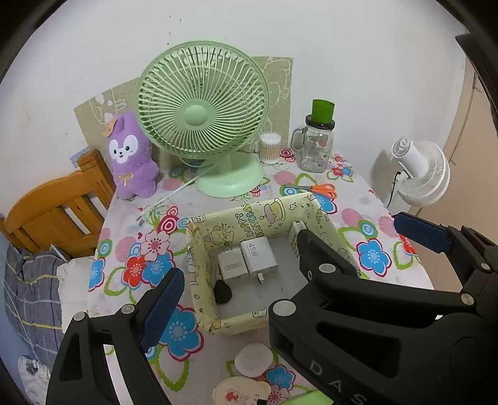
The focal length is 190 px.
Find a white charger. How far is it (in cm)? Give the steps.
Pixel: (256, 250)
Edges: (253, 239), (264, 273)
Size in the image = sqrt((264 - 253)**2 + (273 - 239)**2) = 36 px
Actual size ~ 5.8 cm
Depth = focal length * actual size / size in the image = 190 * 5.8 / 36 = 30.6 cm
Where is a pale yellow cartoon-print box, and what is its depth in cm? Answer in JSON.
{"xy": [270, 218], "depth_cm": 29.5}
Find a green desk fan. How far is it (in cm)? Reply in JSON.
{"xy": [203, 93], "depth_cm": 21.2}
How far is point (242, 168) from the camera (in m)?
0.45
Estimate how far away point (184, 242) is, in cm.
34.9
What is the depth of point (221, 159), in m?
0.42
